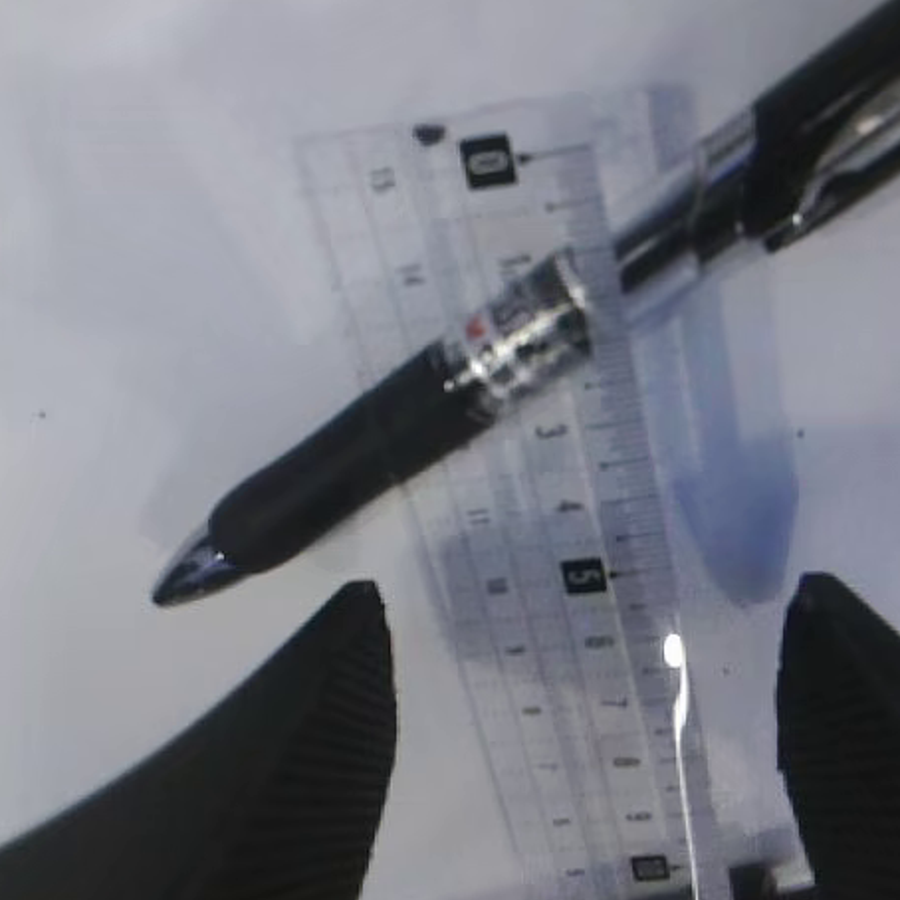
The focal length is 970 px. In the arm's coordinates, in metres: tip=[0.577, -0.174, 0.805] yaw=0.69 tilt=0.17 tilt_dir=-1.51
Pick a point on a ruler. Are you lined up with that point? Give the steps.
Ruler: at (542, 540)
Spot straight below the gripper: (579, 606)
Error right in the picture ~ -0.005 m
Error up in the picture ~ 0.010 m
Picture right, in the arm's axes = (cos(yaw), sin(yaw)) = (cos(0.69), sin(0.69)) = (0.771, 0.637)
Picture up, in the arm's axes = (-sin(yaw), cos(yaw)) = (-0.637, 0.771)
Move = error right * picture right + error up * picture up = -0.005 * (0.771, 0.637) + 0.010 * (-0.637, 0.771) = (-0.010, 0.005) m
New position = tip + move = (0.577, -0.174) + (-0.010, 0.005) = (0.567, -0.169) m
Length of the move = sqrt((-0.010)**2 + 0.005**2) = 0.011 m
Lined up (within 0.02 m)? 0.011 < 0.02, so yes
